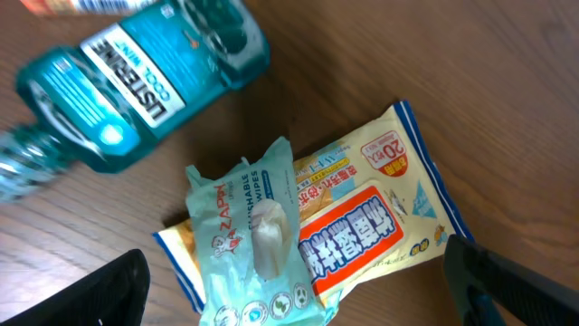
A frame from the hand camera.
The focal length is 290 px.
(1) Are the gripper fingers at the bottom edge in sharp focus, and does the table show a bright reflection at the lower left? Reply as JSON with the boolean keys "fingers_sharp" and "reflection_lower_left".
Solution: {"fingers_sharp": false, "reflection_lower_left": true}
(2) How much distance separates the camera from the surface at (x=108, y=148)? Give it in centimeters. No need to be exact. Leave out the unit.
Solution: 15
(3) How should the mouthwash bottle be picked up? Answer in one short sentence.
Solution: Grip it firmly around the middle of its body, because the smooth plastic could slip.
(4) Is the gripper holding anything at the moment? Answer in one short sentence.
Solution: No, its two black fingers are spread apart and don't appear to be gripping anything.
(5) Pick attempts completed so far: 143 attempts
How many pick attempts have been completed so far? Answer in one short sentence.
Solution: So far, 143 pick attempts have been completed.
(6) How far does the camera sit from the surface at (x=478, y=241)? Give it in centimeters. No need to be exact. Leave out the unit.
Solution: 31
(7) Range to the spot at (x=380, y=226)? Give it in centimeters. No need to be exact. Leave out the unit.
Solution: 21
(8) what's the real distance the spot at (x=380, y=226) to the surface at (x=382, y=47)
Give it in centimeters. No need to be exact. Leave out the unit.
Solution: 17
